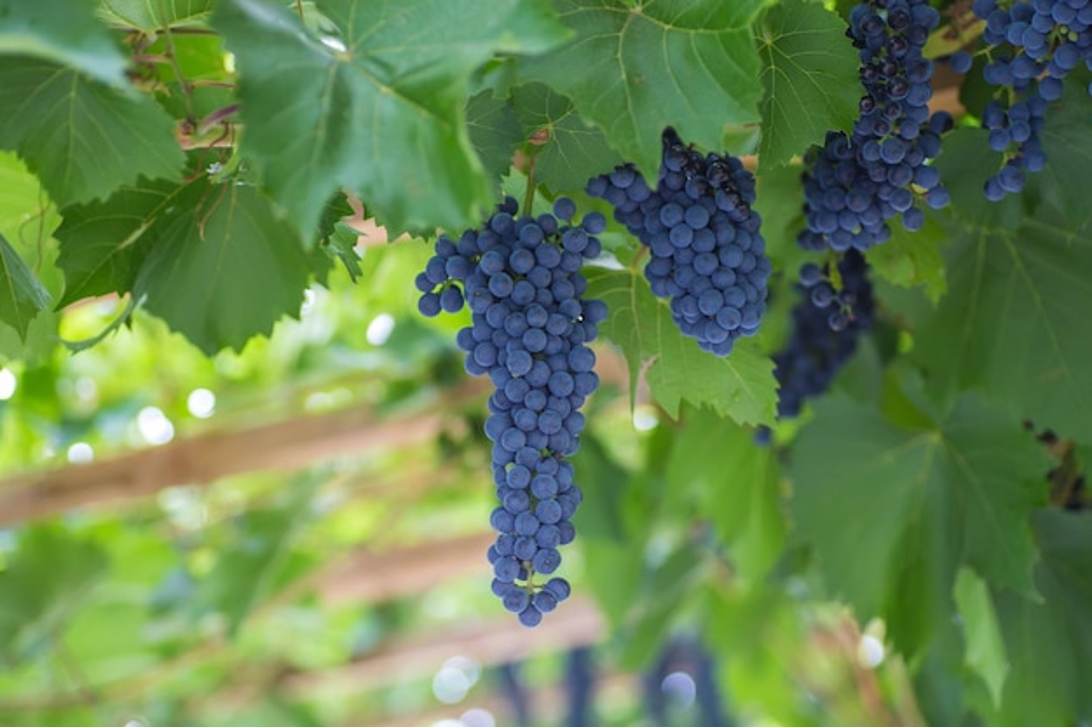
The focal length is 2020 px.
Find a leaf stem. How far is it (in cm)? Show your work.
Position in the image: (105, 330)
Opposite edges: (70, 351), (143, 300)
Span in the image = sqrt((143 - 70)^2 + (351 - 300)^2) = 89 px
True span ≈ 4.9 cm
Depth = focal length * true span / span in the image = 2020 * 4.9 / 89 = 111.2 cm
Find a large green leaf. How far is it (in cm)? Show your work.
Position in the image: (191, 257)
Opposite edges: (58, 232), (306, 281)
Span in the image = sqrt((306 - 58)^2 + (281 - 232)^2) = 253 px
True span ≈ 14.1 cm
Depth = focal length * true span / span in the image = 2020 * 14.1 / 253 = 112.6 cm
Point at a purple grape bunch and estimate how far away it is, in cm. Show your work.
Position in the image: (525, 379)
Opposite edges: (515, 201), (536, 623)
Span in the image = sqrt((536 - 515)^2 + (623 - 201)^2) = 423 px
True span ≈ 21.4 cm
Depth = focal length * true span / span in the image = 2020 * 21.4 / 423 = 102.2 cm
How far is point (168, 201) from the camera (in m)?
1.131
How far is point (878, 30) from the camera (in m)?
1.069
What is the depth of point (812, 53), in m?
1.071
